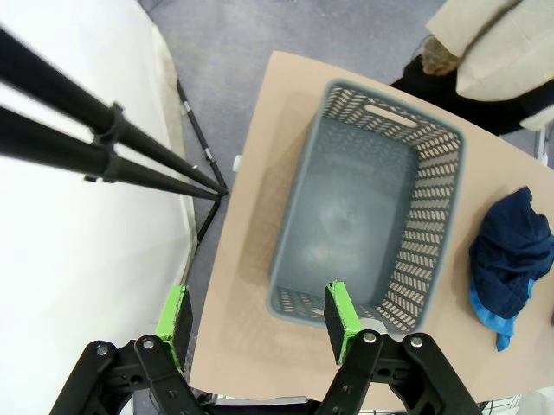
**Question:** between the spot at (247,281) and the spot at (119,67) which is further from camera
Answer in JSON.
**Answer:** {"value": "spot at (119,67)"}

**Question:** Which one is more distant from the lens: the spot at (498,300) or the spot at (438,94)? Answer in JSON.
**Answer:** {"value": "spot at (438,94)"}

**Question:** From this vantage point, how far off is the spot at (512,220)? [cm] Answer in JSON.
**Answer:** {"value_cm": 45.7}

**Question:** the depth at the spot at (111,279)? [cm] Answer in JSON.
**Answer:** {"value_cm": 63.7}

**Question:** depth from camera for the spot at (454,137)
[cm] Answer in JSON.
**Answer:** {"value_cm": 39.8}

